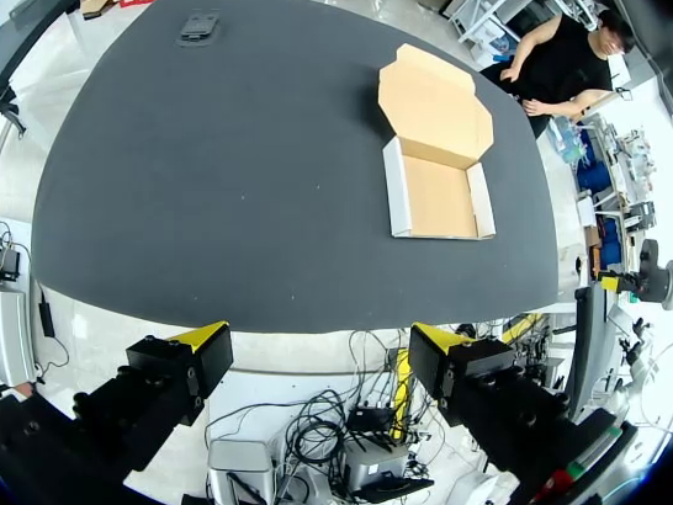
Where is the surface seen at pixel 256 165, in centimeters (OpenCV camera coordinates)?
(-10.1, -11.1, 30.8)

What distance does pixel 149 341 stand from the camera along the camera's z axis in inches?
2.67

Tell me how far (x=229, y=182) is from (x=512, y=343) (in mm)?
1935

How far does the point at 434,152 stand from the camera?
0.383 metres

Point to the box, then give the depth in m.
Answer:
(439,195), 0.404 m

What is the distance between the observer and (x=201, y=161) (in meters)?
0.283

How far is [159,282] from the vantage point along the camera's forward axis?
0.823 ft

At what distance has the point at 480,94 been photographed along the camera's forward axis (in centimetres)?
53.1

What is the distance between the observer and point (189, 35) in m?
0.273

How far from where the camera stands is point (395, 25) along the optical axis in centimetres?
162.2

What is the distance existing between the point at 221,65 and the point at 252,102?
0.101 m

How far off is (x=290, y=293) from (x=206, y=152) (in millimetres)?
210

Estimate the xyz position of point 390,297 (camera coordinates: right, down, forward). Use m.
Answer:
(0.074, 0.062, 0.349)

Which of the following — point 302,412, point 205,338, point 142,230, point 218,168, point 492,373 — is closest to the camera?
point 492,373

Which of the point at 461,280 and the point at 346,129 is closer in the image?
the point at 346,129

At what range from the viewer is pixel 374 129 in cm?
37.9

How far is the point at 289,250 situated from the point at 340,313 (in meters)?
0.102

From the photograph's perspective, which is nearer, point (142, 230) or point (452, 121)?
point (142, 230)
